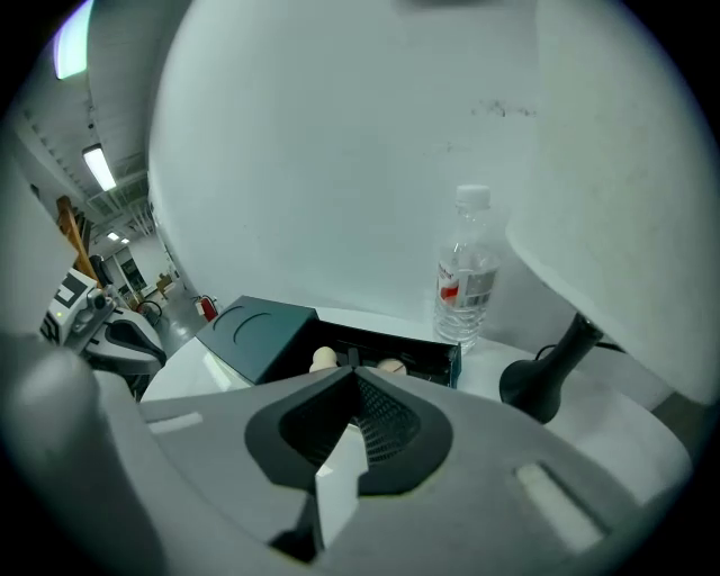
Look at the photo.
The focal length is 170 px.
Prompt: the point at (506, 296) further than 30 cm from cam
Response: No.

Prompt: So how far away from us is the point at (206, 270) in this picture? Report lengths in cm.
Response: 93.3 cm.

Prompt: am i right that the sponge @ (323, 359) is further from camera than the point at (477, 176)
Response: Yes.

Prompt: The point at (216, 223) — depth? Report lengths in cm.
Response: 50.8 cm.

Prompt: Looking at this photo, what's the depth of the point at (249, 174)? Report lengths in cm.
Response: 30.9 cm.

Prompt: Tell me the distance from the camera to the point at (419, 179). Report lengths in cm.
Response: 18.1 cm.

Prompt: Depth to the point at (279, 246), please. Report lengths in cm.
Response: 38.7 cm.

